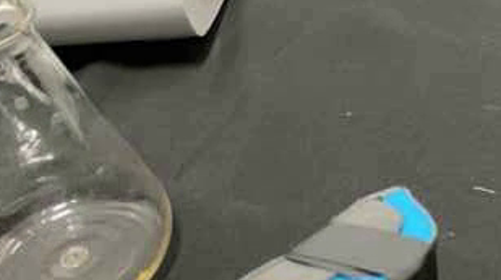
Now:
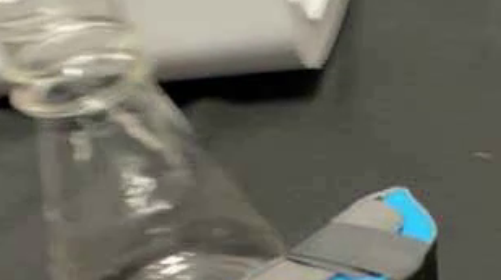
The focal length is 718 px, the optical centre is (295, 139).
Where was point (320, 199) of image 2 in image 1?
[202, 153]
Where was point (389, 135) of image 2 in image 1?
[269, 97]
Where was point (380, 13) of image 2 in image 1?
out of view
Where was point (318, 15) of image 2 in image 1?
out of view
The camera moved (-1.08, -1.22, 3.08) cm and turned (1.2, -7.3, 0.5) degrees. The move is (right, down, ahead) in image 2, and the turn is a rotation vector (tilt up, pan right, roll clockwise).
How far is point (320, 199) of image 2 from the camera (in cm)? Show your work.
Same point in image 1: (202, 153)
Lens distortion: small
Corrected for the turn = (202, 153) rotated by (-1.2, 7.3, -0.5) degrees = (294, 168)
Shift in y = 168 − 199 = -31 px
Pixels from centre = 168 − 139 = 29 px
Depth = (focal length × move down − pixels from centre × move ahead) ÷ shift = (718 × (-1.22) − 29 × 3.08) ÷ (-31) = (-875.96 − 89.32) ÷ (-31) = -965.28 ÷ (-31) = 31.1 cm
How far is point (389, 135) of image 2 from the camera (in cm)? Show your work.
Same point in image 1: (269, 97)
Lens distortion: small
Corrected for the turn = (269, 97) rotated by (-1.2, 7.3, -0.5) degrees = (360, 112)
Shift in x = 360 − 389 = -29 px
Pixels from centre = 360 − 295 = 65 px
Depth = (focal length × move right − pixels from centre × move ahead) ÷ shift = (718 × (-1.08) − 65 × 3.08) ÷ (-29) = (-775.44 − 200.2) ÷ (-29) = -975.64 ÷ (-29) = 33.6 cm
